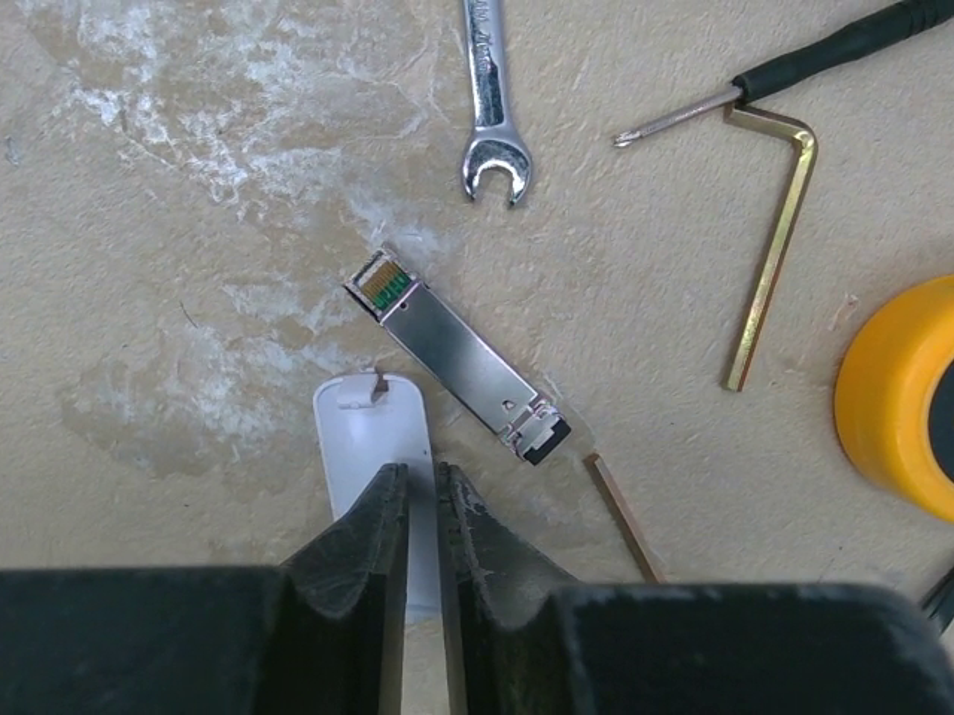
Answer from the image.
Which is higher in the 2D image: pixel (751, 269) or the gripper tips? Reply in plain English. In the 2D image, pixel (751, 269) appears higher than the gripper tips.
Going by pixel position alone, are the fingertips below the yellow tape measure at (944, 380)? Yes.
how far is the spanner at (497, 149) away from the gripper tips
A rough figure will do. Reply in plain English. The separation between the fingertips and the spanner at (497, 149) measures 75mm.
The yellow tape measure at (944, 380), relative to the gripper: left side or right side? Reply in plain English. To line up with the yellow tape measure at (944, 380), the gripper must shift right.
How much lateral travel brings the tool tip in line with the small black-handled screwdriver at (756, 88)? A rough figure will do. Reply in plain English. Laterally, the small black-handled screwdriver at (756, 88) lies away from the gripper tips by 70mm to the right.
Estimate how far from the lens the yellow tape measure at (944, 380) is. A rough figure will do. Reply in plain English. From the lens, the yellow tape measure at (944, 380) is about 134mm away.
